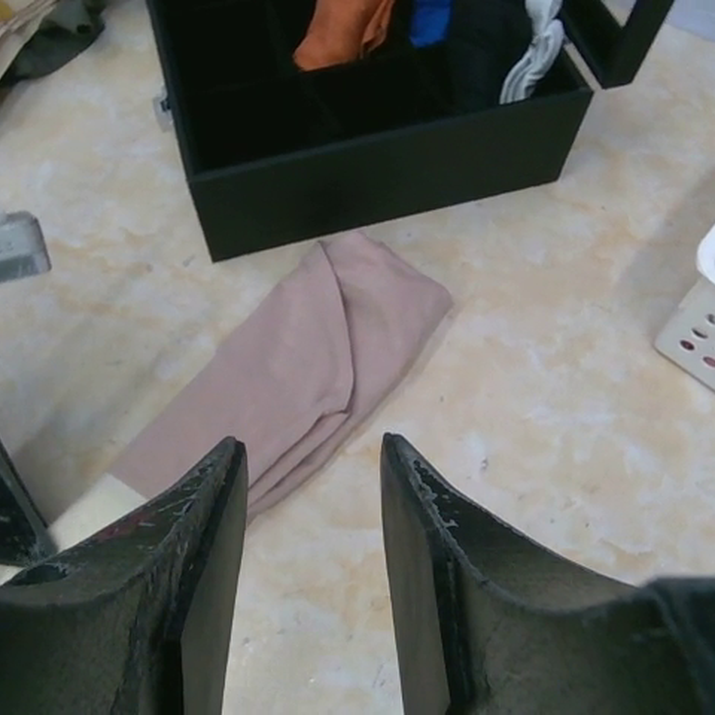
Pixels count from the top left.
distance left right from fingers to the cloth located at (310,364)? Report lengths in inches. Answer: The horizontal offset in the image from the tool tip to the cloth located at (310,364) is 0.3 inches left.
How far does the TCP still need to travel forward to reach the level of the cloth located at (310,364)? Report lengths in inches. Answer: The forward offset of the cloth located at (310,364) from the gripper's fingertips along the approach axis is 6.5 inches.
